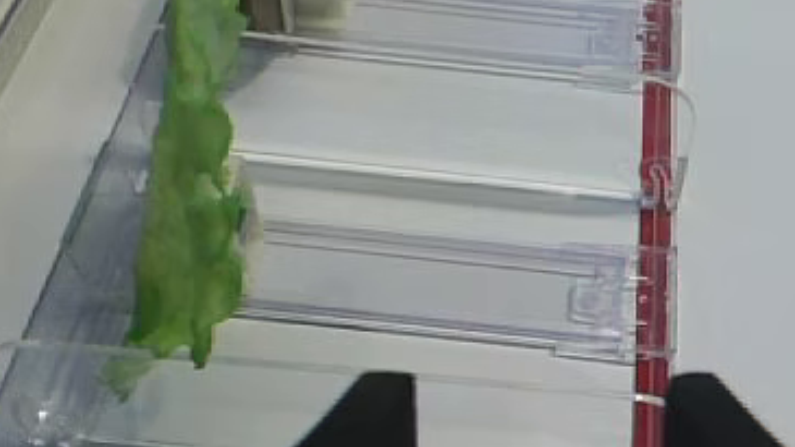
Align with the red strip located at [656, 219]: left or right? Answer: For the red strip located at [656, 219], it's right.
How much more forward travel do the fingers need to be level with the red strip located at [656, 219]? Answer: Something like 0.227 meters.
